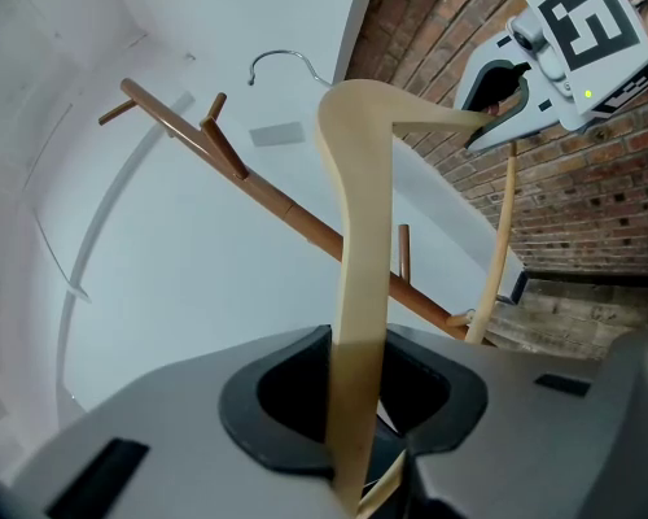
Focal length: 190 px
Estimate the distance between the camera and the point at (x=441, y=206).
731 mm
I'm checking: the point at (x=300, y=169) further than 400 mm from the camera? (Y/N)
Y
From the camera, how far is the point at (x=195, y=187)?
730 mm
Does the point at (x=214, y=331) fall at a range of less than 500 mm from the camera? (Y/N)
N
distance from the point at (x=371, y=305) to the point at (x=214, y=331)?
889 mm
